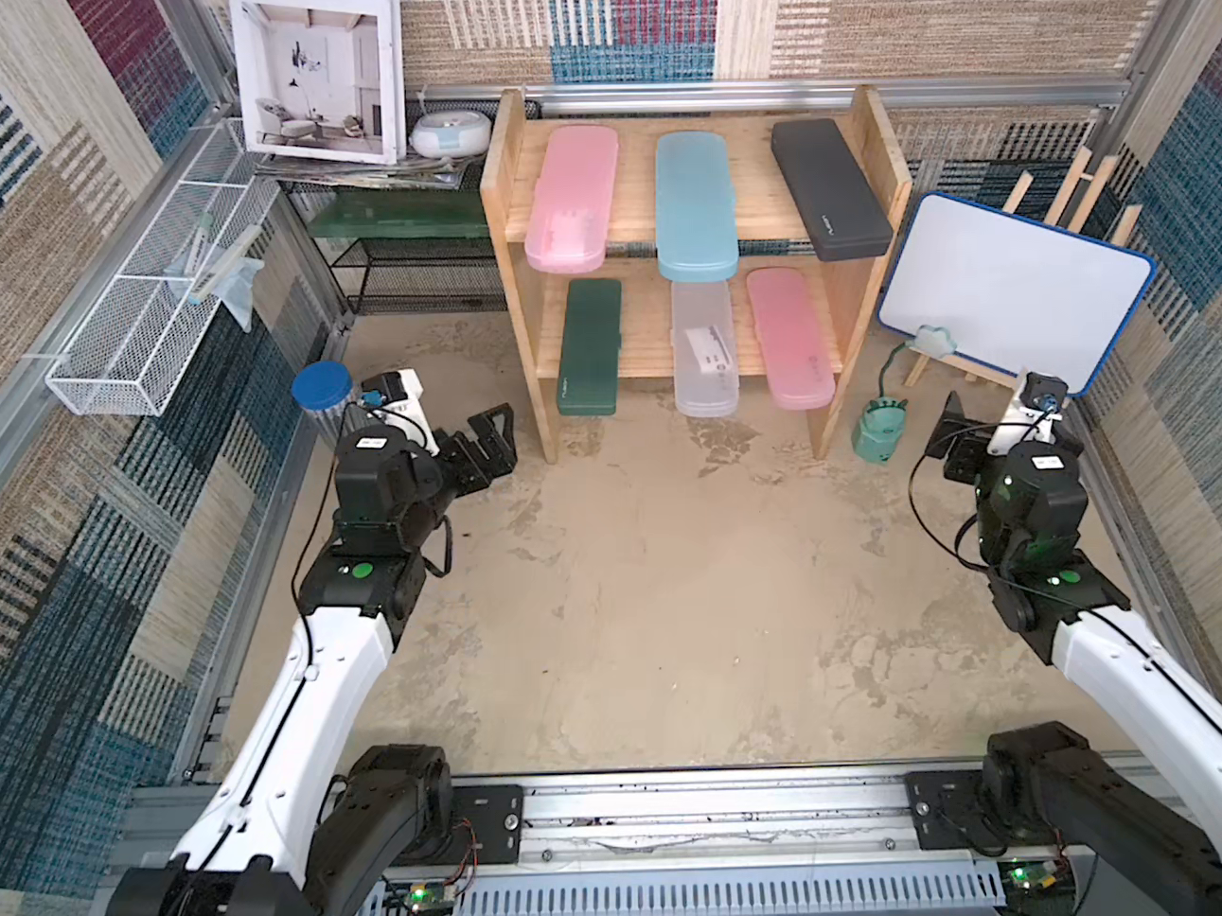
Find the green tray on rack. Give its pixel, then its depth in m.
(350, 212), 1.015 m
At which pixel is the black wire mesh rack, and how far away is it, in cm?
(375, 275), 120.0 cm
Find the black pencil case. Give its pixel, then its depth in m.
(842, 218), 0.668 m
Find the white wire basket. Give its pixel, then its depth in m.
(130, 354), 0.719 m
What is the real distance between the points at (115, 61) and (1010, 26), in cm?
104.4
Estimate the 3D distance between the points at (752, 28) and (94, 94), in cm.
73.6
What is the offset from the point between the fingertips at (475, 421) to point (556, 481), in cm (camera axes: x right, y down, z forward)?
6.1, 9.9, 21.0
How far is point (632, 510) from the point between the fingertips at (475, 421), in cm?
28.7
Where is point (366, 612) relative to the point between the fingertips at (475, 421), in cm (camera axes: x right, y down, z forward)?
-1.6, 12.5, -26.4
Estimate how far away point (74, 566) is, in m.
0.70
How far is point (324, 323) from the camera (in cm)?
124.1
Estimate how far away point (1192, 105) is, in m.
0.88
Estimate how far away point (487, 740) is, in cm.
80.8
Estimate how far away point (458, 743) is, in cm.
80.6
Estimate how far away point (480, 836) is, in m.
0.74
